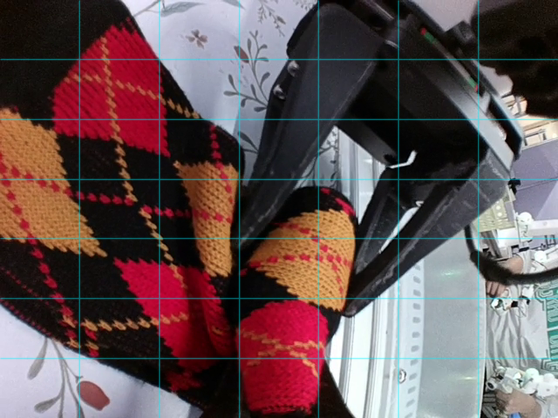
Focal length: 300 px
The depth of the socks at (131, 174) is 3.0 inches.
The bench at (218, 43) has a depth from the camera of 4.9 inches.
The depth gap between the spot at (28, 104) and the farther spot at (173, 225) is 1.2 inches.
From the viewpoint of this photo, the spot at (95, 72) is 2.7 inches away.
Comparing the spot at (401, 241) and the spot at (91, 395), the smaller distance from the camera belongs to the spot at (91, 395).
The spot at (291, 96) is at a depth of 3.1 inches.
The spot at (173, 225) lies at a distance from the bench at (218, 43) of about 3.6 inches.
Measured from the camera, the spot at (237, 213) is 3.5 inches away.
